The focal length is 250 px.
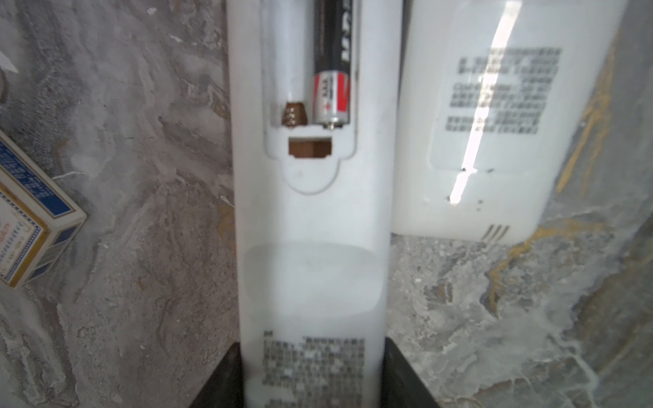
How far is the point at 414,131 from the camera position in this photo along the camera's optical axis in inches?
3.29

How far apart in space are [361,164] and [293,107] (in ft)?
0.080

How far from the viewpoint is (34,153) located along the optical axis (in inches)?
4.62

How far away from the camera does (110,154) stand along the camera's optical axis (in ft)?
0.372

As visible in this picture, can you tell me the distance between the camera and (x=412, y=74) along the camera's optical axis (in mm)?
78

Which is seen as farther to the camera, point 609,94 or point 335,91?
point 609,94

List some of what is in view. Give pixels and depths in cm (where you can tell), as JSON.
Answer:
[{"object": "batteries", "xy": [333, 56], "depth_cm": 6.8}, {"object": "narrow white remote control", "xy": [311, 232], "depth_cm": 7.3}, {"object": "matchbox", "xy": [8, 219]}]

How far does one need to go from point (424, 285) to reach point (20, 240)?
0.646ft

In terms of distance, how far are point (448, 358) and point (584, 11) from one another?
0.135m

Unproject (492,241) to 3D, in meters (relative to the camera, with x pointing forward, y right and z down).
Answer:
(0.095, 0.060, 0.013)

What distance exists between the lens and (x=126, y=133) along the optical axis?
10.9 cm

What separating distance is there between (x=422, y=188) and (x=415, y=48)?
0.131 ft

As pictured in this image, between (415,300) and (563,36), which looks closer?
(563,36)

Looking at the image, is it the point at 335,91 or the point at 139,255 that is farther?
the point at 139,255

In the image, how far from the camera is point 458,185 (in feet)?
0.284

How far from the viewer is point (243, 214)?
75 mm

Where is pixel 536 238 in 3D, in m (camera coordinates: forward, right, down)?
(0.107, 0.084, 0.013)

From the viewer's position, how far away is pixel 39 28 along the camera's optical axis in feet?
0.321
